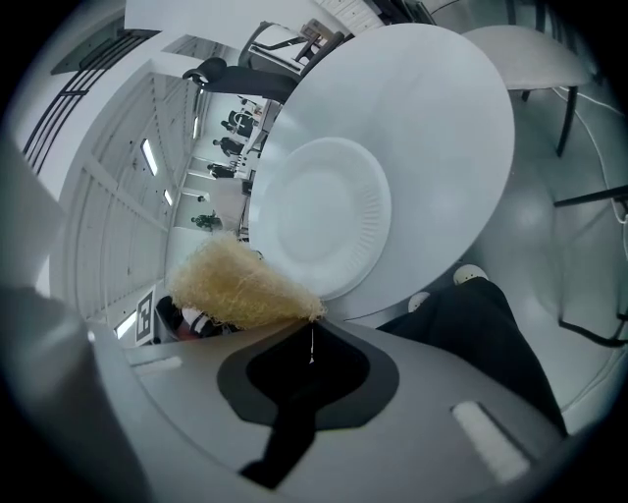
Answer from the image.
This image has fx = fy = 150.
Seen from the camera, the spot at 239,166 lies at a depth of 3.884 m.
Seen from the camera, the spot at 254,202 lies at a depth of 0.391 m.
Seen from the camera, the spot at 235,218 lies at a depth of 1.067 m.
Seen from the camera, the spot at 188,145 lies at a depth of 4.234 m.
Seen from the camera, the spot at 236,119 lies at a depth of 1.644 m.
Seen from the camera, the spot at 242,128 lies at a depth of 1.686 m.
